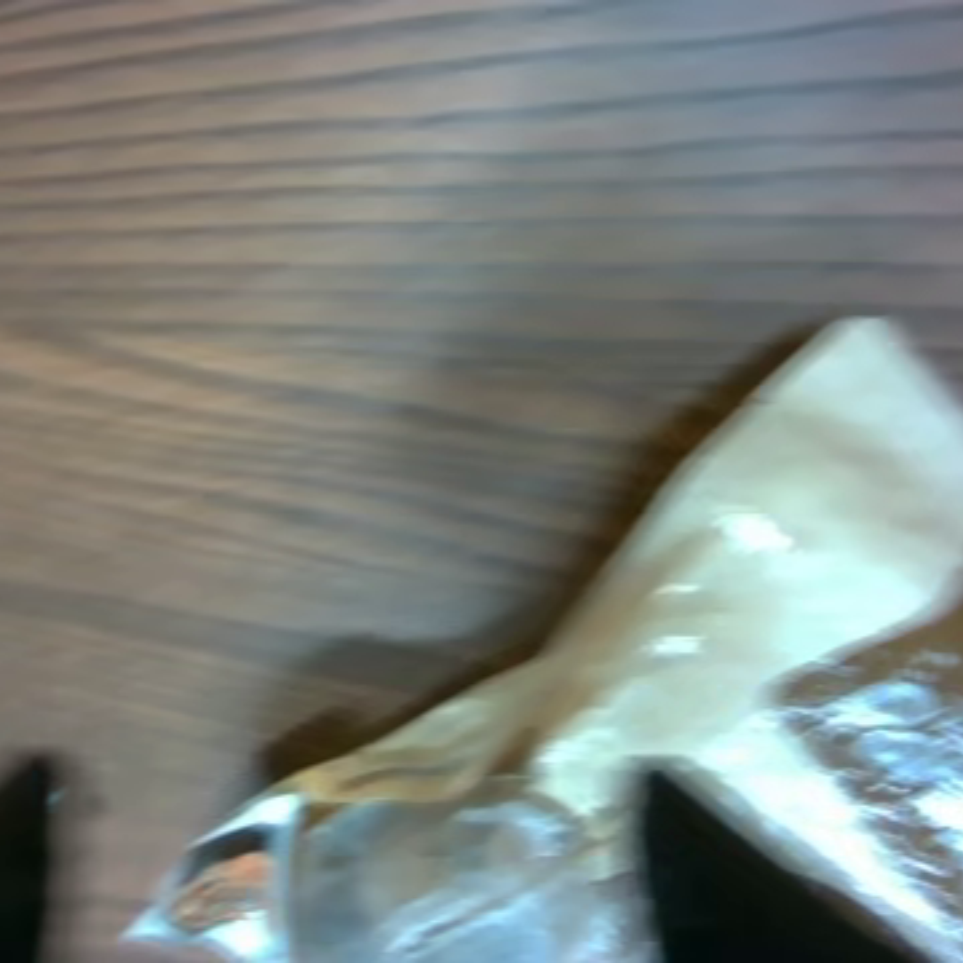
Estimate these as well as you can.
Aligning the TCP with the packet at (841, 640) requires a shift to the right.
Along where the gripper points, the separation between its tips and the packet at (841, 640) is 7.2 cm.
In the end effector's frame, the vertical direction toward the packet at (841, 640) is down.
